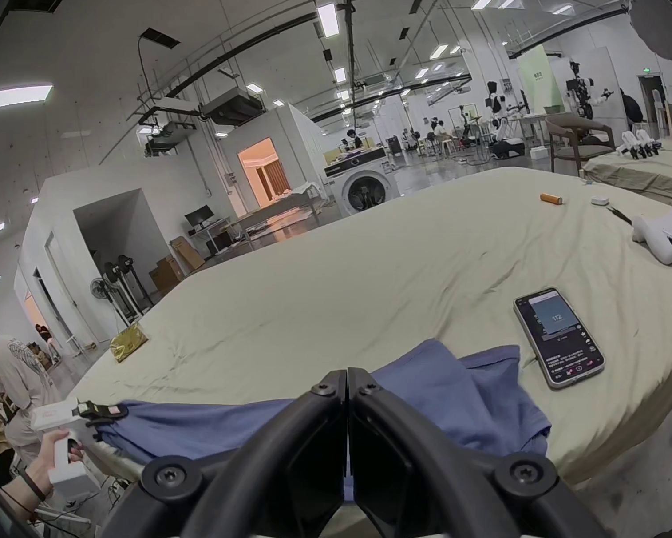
Measured from the camera, pixel (463, 269) is 429 millimeters away.
In camera coordinates, pixel (266, 68) has a depth of 6587 millimeters.
Along the camera's viewing axis, pixel (205, 341) is 575 millimeters out.
Looking at pixel (331, 182) and pixel (163, 120), the one further back is pixel (163, 120).
The camera is separated from pixel (483, 252) by 446 millimeters.
In the real scene, pixel (504, 303) and pixel (205, 341) are separated by 648 millimeters, point to point.
The distance from the camera to pixel (504, 303) is 310 millimeters.
